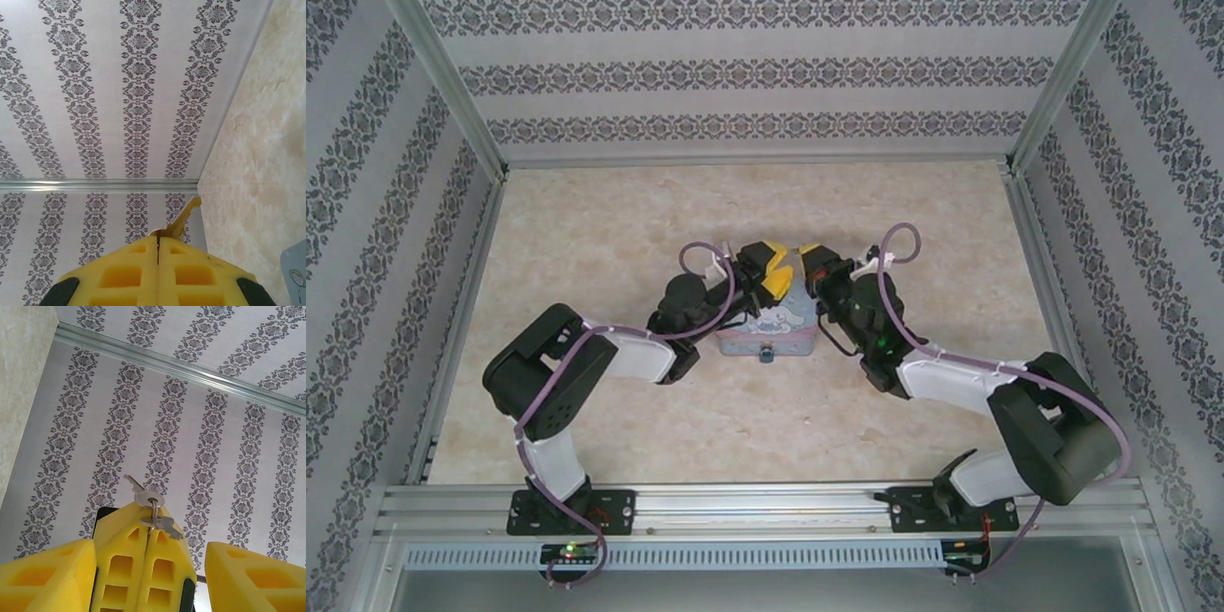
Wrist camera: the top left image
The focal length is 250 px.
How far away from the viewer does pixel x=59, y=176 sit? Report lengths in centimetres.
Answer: 84.3cm
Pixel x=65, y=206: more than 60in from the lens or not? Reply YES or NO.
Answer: NO
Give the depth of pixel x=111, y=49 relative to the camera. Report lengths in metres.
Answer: 0.488m
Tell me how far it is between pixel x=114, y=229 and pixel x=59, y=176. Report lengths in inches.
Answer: 10.1in
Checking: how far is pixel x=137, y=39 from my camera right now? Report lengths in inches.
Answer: 18.6in
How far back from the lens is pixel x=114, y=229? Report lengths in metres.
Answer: 0.792m
